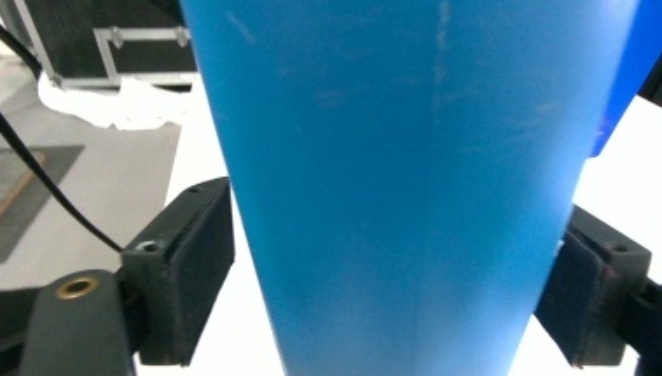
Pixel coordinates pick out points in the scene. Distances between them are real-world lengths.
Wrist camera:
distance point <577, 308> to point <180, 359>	0.08 meters
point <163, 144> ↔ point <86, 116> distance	0.43 meters
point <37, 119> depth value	1.70 meters
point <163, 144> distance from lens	1.57 meters
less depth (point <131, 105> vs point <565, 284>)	point <565, 284>
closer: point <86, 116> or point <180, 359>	point <180, 359>
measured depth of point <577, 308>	0.07 meters
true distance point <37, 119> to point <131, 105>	0.46 meters
